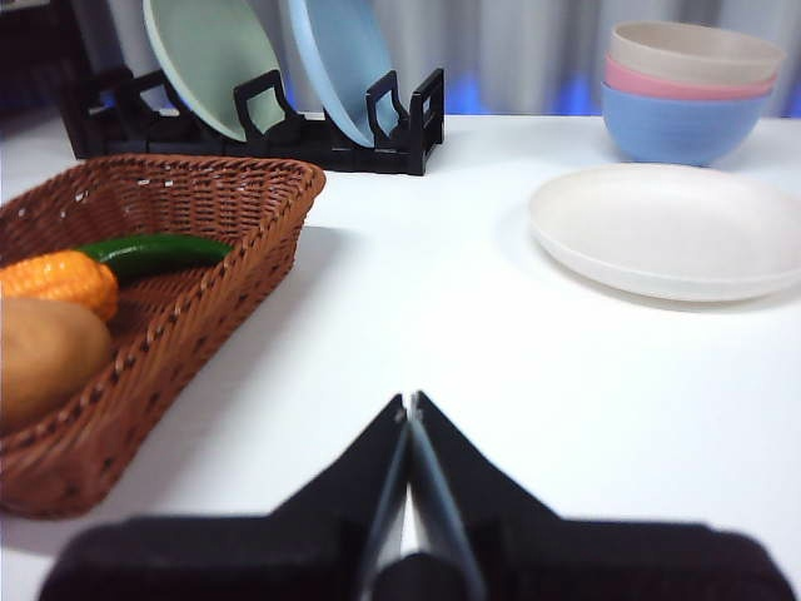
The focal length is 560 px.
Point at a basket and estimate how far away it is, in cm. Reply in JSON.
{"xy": [232, 209], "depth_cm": 43.4}
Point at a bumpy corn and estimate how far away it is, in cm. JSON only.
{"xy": [70, 276], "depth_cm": 30.3}
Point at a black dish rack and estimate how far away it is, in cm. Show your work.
Position in the image: (107, 115)
Endpoints: (63, 119), (443, 122)
Apparent size = √((443 − 63)² + (122 − 119)²) = 380 px
Real size ≈ 43.3 cm
Distance = focal length × real size ÷ apparent size = 560 × 43.3 ÷ 380 = 63.8 cm
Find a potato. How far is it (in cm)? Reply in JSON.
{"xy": [56, 343], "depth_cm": 24.5}
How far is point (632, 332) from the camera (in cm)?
33.8
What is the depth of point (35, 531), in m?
0.239
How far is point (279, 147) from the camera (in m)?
0.612
